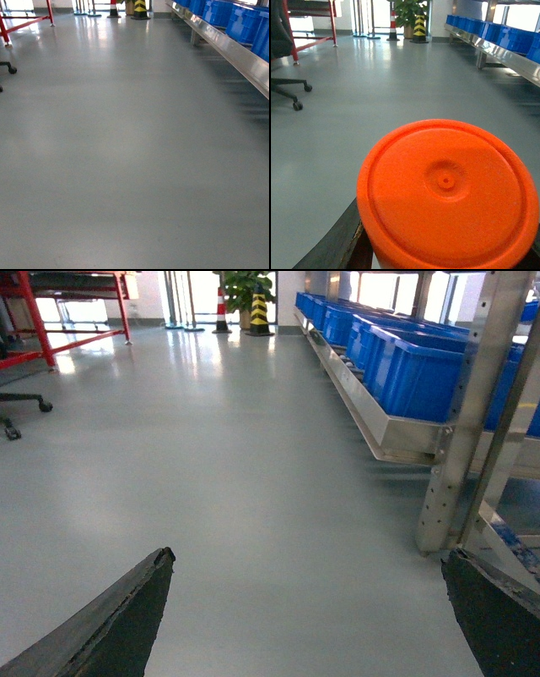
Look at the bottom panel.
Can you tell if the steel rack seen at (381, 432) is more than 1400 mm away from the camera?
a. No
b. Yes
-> a
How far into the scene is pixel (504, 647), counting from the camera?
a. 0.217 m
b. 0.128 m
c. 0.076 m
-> c
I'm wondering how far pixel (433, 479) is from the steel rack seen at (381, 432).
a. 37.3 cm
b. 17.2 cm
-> b
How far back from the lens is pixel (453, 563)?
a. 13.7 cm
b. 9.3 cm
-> b
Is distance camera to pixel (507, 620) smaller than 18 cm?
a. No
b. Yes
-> b
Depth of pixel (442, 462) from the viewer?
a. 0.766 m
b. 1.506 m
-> a
